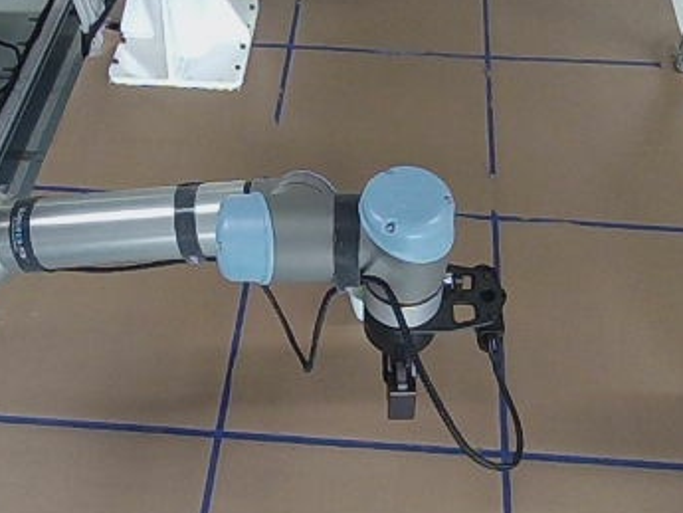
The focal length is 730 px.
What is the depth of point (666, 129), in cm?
135.2
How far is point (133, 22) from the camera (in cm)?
145.4
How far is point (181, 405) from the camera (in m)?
1.044
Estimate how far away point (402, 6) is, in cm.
156.6
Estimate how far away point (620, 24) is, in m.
1.522
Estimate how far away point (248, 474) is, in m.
0.990
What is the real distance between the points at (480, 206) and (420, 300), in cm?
63.9
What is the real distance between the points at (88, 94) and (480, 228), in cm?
78.6
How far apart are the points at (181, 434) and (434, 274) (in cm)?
57.2
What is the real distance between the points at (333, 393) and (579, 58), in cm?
85.0
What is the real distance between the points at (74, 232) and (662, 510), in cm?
81.0
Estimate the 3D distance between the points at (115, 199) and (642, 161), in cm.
95.2
